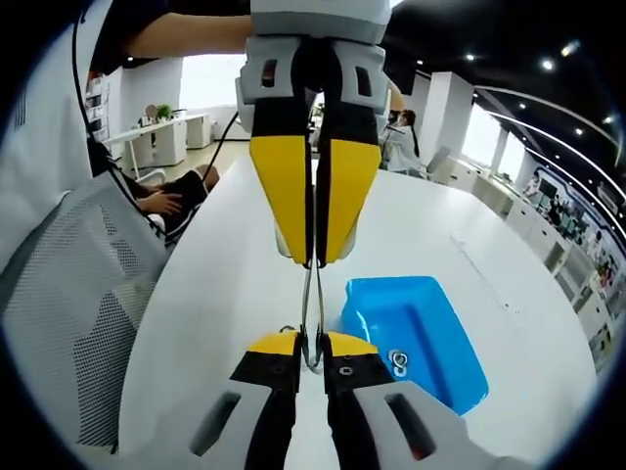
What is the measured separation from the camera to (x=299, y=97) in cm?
7.3

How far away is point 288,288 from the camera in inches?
10.00

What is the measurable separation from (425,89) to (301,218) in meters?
5.20

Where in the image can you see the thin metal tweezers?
(305, 303)

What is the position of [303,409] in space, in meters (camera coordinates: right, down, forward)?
(-0.010, 0.152, 0.139)

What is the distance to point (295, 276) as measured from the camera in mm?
272

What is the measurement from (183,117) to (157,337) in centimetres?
456.6

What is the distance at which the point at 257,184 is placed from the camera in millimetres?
491

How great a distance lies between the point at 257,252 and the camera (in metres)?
0.30

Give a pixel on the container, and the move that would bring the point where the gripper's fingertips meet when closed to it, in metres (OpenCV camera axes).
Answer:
(430,323), offset (0.140, 0.042, 0.087)

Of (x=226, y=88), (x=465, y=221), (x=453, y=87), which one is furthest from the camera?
(x=226, y=88)

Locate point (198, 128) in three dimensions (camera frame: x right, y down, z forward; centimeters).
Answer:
(-221.0, -210.4, 306.3)

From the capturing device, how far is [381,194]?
566 millimetres

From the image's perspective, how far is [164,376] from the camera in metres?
0.13

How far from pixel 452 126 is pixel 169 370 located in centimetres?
471.1

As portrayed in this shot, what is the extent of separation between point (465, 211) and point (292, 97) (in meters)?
0.79

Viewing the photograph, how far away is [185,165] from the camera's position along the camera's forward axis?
2555mm

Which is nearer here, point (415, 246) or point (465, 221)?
point (415, 246)

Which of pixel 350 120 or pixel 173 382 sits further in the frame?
pixel 173 382
